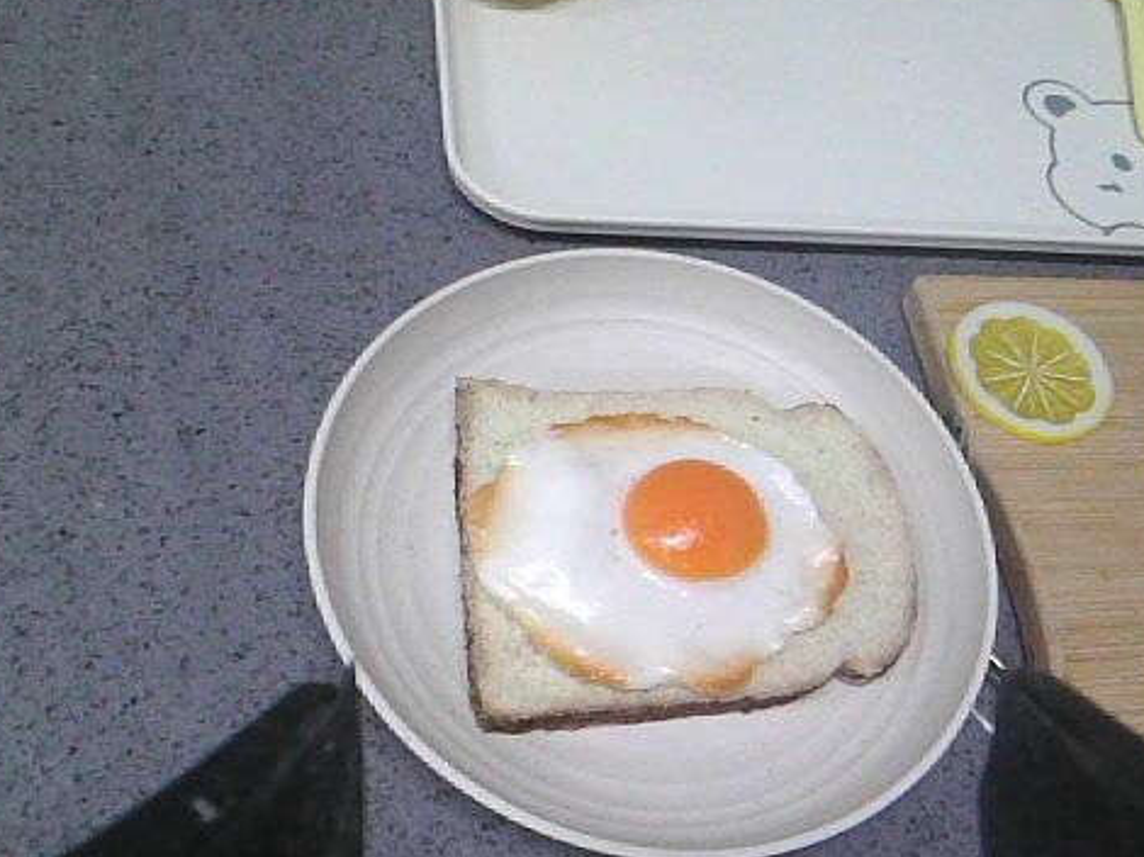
**Length of the straight line joining the bread @ (524, 692) and the plate @ (702, 790)? (in cm) Roughly is fine.**
Approx. 5 cm.

**In this image, is the plate @ (702, 790) narrower than 10 cm? (Y/N)**
N.

**Determine the physical width of the bread. (in cm) Roughly is fine.**
Approx. 13 cm.

